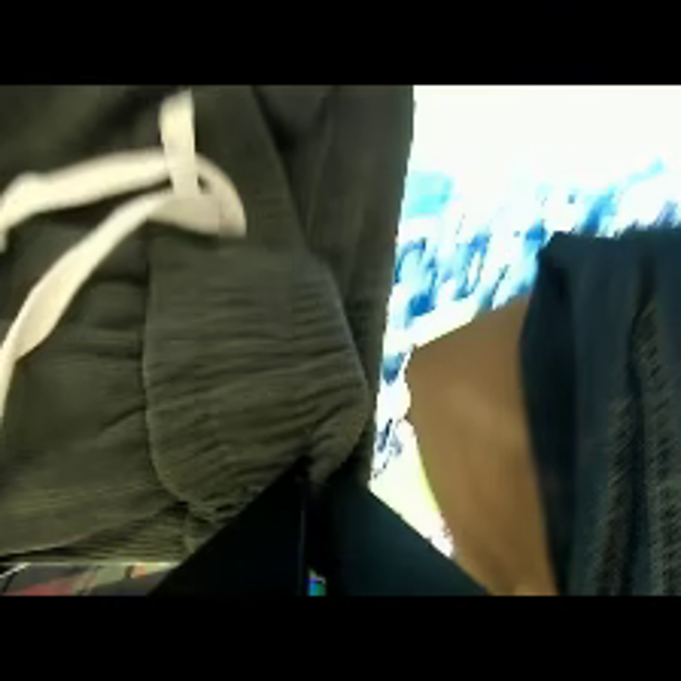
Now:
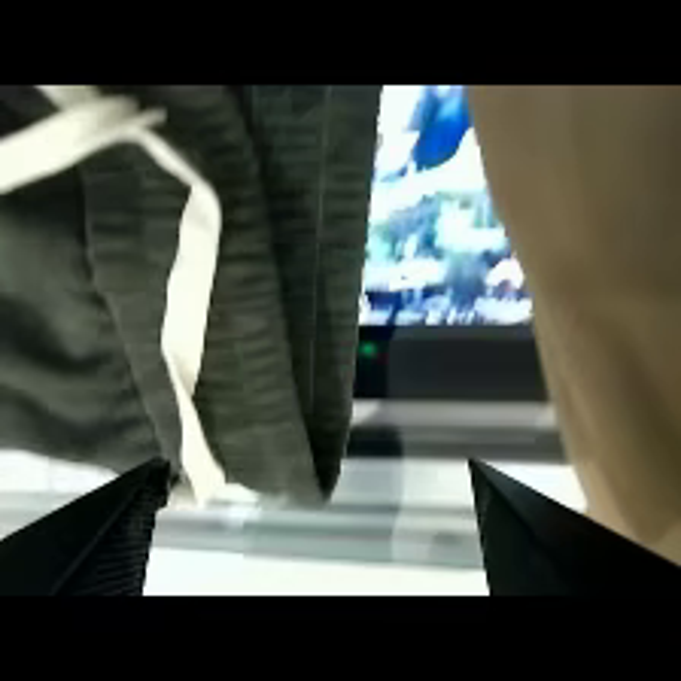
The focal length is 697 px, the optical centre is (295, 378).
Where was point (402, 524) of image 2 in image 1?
out of view
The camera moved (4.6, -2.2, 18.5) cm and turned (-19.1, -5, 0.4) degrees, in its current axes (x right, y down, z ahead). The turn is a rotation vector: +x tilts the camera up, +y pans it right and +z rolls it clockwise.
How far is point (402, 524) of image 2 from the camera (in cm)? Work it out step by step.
In image 1: out of view, so can't triangulate
Estimated depth ≈ 32.9 cm
